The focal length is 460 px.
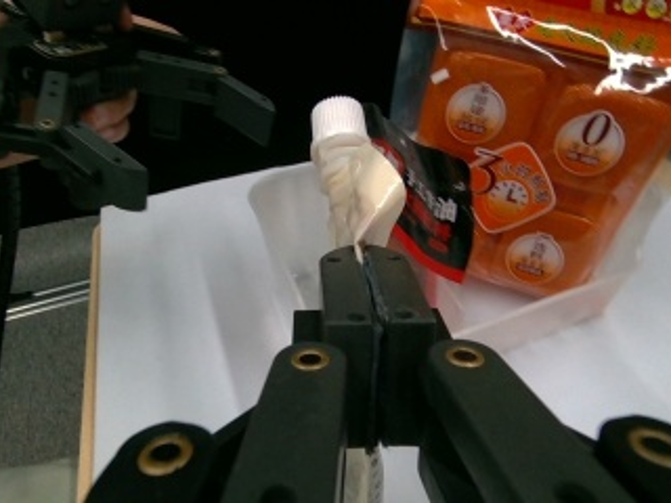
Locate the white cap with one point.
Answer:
[340,114]

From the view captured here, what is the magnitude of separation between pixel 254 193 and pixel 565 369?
231 mm

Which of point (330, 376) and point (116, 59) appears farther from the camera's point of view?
point (116, 59)

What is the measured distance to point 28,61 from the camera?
213mm

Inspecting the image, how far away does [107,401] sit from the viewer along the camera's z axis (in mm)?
292

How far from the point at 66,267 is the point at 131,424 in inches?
52.37

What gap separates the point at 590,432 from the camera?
26.5 cm

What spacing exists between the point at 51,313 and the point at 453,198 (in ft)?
4.449

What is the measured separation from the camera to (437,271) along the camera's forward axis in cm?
24.8

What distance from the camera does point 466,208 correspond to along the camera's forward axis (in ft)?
0.748

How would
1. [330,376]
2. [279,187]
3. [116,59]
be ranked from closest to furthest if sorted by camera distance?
1. [330,376]
2. [116,59]
3. [279,187]

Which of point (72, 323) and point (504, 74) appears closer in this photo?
point (504, 74)

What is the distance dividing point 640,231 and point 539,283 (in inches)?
2.68

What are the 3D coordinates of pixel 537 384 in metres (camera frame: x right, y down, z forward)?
(0.127, 0.084, 0.289)

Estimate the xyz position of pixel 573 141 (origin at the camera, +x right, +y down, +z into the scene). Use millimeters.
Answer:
(141, -65, 272)

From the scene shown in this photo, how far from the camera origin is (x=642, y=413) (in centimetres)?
28.0

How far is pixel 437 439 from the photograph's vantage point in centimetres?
7.3

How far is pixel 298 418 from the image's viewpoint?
57 mm
